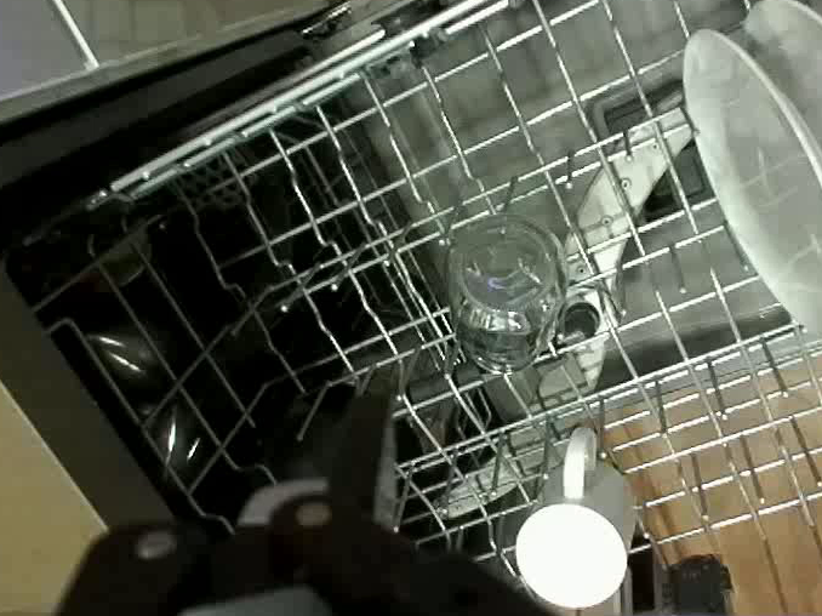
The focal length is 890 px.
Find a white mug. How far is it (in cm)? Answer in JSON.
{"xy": [572, 536], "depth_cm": 64.2}
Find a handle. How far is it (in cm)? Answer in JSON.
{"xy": [583, 439], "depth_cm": 66.3}
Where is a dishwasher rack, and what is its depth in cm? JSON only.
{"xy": [314, 215], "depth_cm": 67.2}
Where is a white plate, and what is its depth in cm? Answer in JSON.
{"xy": [793, 41], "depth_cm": 46.4}
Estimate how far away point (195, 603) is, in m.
0.104
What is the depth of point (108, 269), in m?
0.609
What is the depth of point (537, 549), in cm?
65.1
